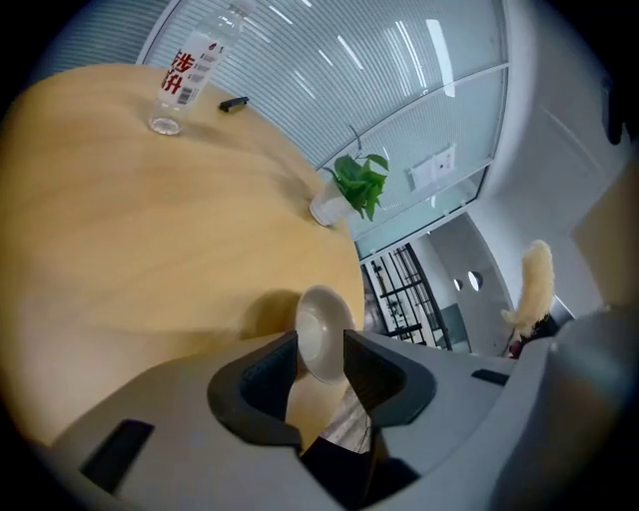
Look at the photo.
> Depth ordering question: point column 307, row 196 in front of point column 249, row 185 relative to the camera?
no
> 5.3 centimetres — is point column 188, row 307 closer than that to the camera?
no
> Is point column 304, row 199 out past 21 centimetres from the camera?
yes
